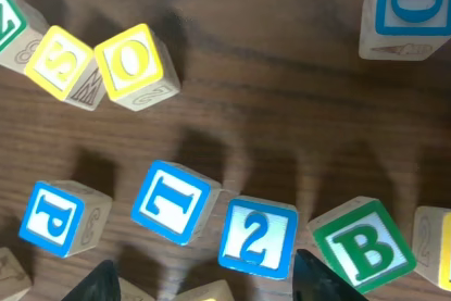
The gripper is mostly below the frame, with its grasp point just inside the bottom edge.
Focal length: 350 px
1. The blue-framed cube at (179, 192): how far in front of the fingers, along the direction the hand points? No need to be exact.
66 millimetres.
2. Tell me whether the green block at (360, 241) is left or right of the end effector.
Right.
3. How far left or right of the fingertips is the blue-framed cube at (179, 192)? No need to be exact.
8 millimetres left.
